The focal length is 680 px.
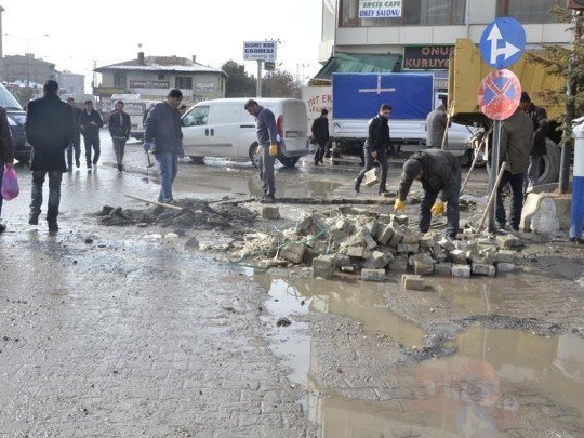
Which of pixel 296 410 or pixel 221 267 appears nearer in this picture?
pixel 296 410

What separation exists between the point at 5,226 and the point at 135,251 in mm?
2201

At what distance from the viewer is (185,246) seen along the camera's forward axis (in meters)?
8.00

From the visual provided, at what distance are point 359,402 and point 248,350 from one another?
3.43 feet

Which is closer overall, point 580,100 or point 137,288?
point 137,288

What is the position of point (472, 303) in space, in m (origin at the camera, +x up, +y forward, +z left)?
(-0.73, 5.87, -1.57)

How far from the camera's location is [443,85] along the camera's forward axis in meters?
28.5

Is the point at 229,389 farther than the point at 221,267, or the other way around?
the point at 221,267

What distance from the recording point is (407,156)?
76.2 ft

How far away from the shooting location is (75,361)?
14.1ft

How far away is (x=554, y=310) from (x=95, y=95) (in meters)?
76.9

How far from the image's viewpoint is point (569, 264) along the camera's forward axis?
725 cm

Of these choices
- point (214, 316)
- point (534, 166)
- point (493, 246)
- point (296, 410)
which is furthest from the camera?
point (534, 166)

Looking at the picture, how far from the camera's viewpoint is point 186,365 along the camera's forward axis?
4280 mm

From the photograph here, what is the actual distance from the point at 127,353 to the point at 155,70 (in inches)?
2902

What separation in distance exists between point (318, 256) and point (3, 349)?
3.36 meters

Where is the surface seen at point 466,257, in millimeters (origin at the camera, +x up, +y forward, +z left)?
(-402, 6961, -1803)

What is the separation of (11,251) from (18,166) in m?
11.8

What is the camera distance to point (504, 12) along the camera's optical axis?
2843 centimetres

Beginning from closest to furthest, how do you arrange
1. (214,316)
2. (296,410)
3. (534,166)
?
1. (296,410)
2. (214,316)
3. (534,166)

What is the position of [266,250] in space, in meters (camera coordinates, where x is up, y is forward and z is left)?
(-0.34, 7.37, 0.28)

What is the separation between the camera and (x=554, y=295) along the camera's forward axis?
6.15 meters

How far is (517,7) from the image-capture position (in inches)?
1114
